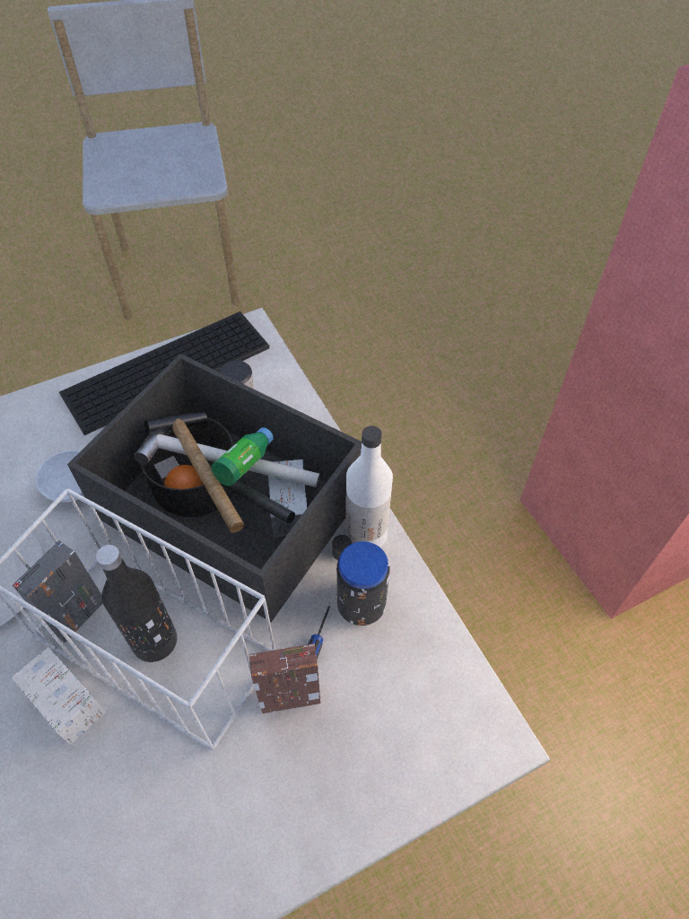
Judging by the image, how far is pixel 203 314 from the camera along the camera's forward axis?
2.59 metres

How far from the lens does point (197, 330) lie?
1.63 metres

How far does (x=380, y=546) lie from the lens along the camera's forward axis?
1.33 meters

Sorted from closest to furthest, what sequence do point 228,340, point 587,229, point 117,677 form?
point 117,677 < point 228,340 < point 587,229

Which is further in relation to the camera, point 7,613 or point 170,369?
point 170,369

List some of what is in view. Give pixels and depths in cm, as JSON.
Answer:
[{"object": "box", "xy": [60, 589], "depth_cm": 113.7}, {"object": "keyboard", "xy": [138, 371], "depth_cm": 155.7}]

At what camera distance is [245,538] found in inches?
52.60

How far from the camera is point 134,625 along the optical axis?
1082 mm

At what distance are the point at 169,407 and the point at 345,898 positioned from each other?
1100 millimetres

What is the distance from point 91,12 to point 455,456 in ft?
5.54

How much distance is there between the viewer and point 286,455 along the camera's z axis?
1.42 meters

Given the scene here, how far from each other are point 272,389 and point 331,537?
380mm

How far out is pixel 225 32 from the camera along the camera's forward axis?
12.535ft

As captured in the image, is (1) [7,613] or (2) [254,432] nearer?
(1) [7,613]

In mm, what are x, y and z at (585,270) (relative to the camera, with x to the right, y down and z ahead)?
(901, -707, 2735)

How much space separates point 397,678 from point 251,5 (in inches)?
159.14

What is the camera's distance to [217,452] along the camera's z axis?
1.30 metres

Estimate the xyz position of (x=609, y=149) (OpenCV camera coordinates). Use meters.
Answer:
(1.161, -1.358, 3.202)
